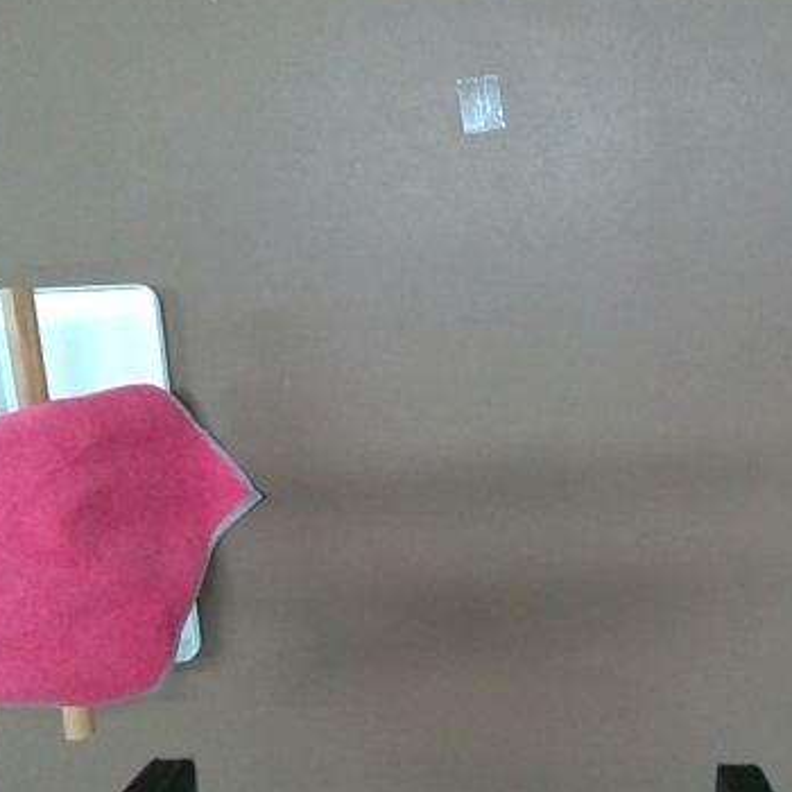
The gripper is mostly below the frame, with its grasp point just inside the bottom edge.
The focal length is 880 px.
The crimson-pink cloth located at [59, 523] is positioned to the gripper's left.
